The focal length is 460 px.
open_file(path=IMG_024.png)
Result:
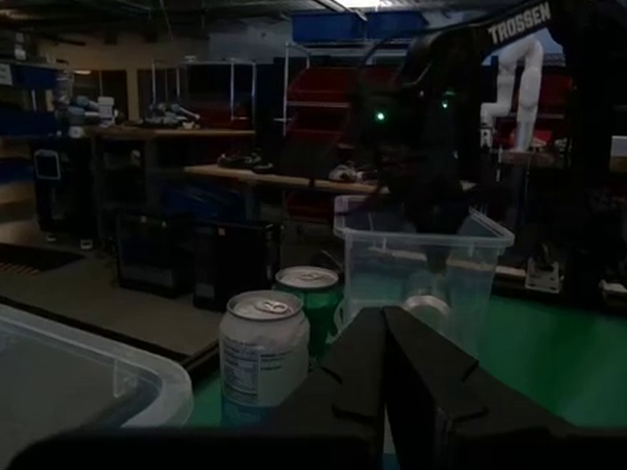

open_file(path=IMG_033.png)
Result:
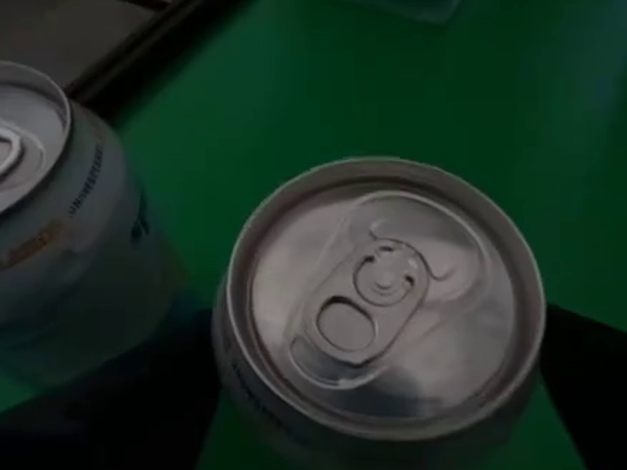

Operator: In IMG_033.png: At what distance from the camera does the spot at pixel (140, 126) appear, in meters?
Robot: Approximately 0.3 m.
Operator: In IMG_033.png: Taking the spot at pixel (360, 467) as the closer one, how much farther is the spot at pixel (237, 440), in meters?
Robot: Approximately 0.1 m.
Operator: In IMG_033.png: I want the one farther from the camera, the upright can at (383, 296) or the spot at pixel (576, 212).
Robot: The spot at pixel (576, 212).
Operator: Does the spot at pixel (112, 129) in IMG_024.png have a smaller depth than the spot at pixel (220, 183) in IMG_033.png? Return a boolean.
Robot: False
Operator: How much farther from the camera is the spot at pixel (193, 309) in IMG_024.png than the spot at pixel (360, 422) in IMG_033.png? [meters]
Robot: 2.7 m.
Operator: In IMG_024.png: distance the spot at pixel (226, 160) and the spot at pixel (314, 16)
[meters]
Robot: Approximately 2.2 m.
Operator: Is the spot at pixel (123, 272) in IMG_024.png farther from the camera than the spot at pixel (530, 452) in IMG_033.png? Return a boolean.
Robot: True
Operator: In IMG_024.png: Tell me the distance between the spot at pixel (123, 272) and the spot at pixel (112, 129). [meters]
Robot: Approximately 1.2 m.
